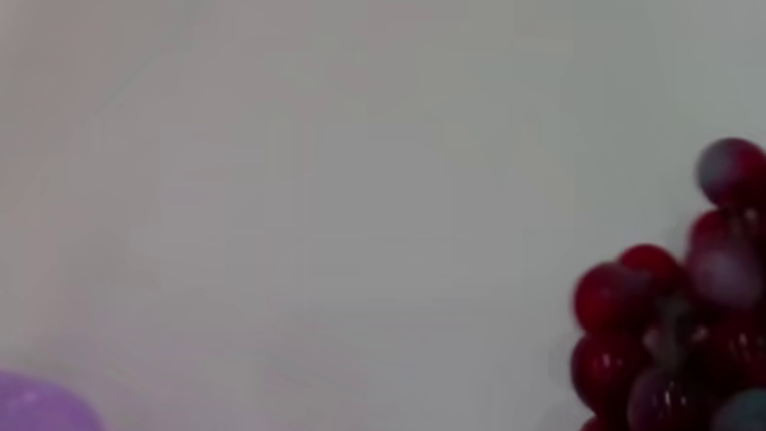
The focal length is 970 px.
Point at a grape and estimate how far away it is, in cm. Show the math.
Location: (733, 163)
Edge pixels: (695, 173), (765, 173)
Size in pixels = 765 - 695 = 70 px
Actual size ≈ 1.9 cm
Depth = focal length * actual size / size in pixels = 970 * 1.9 / 70 = 26.3 cm
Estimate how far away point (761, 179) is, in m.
0.255
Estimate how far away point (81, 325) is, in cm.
34.3
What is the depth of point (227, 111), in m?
0.403
